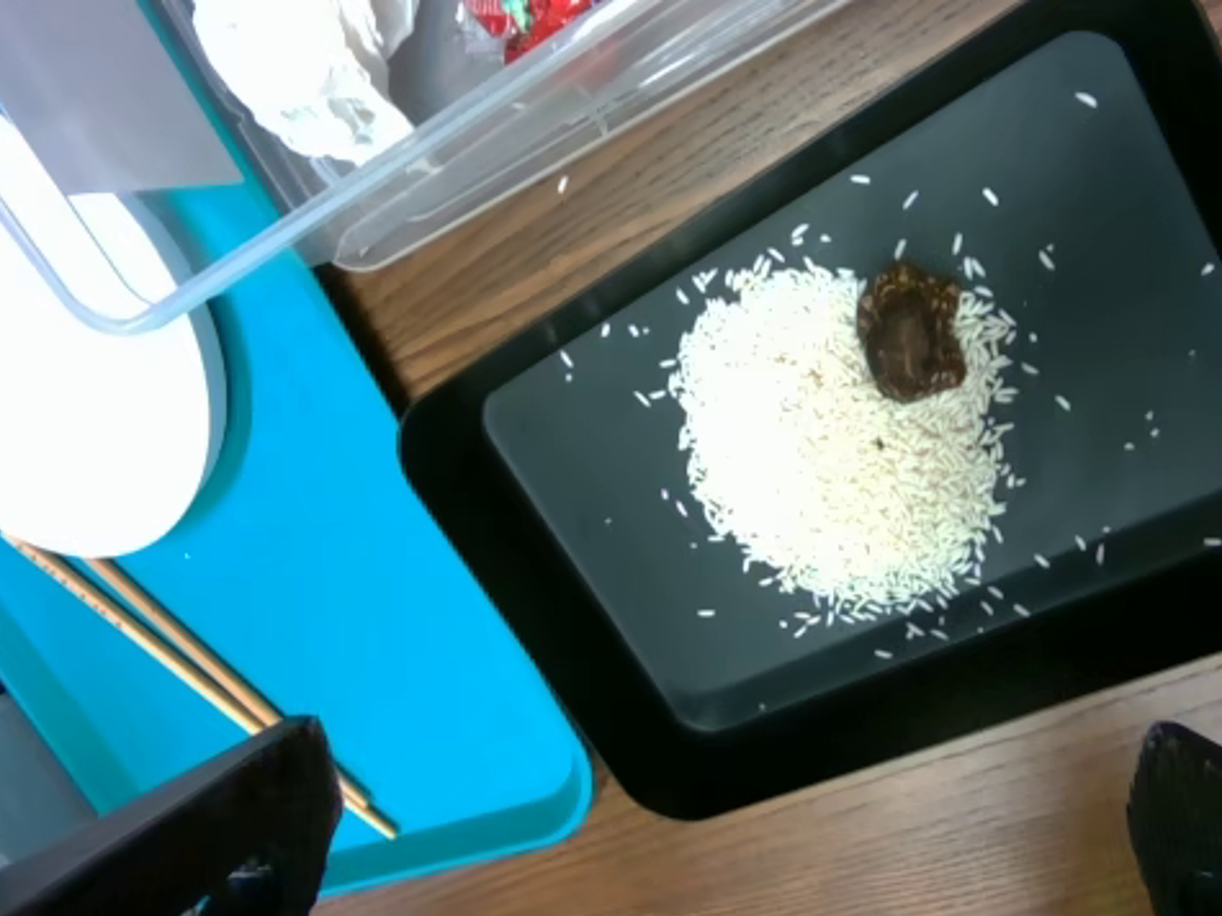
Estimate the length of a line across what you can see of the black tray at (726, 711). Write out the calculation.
Physical span: about 19.4 cm
Edge pixels: (773, 172), (1011, 716)
Span in pixels = sqrt((1011 - 773)^2 + (716 - 172)^2) = 594 px
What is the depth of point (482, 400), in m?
0.313
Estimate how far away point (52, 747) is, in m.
0.439
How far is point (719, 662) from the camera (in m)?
0.334
